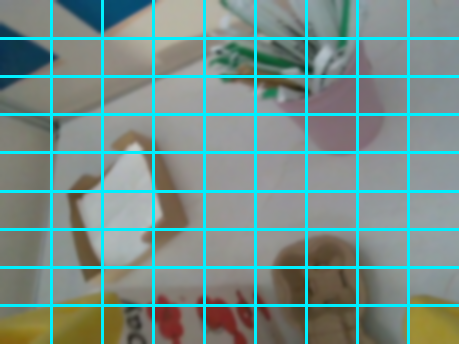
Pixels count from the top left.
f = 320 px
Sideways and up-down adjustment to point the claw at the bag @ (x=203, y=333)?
Left by 0.054 m and down by 0.175 m.
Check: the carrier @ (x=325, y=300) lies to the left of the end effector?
No.
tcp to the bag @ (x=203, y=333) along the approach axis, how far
~0.137 m.
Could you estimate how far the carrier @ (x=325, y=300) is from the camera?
~0.396 m.
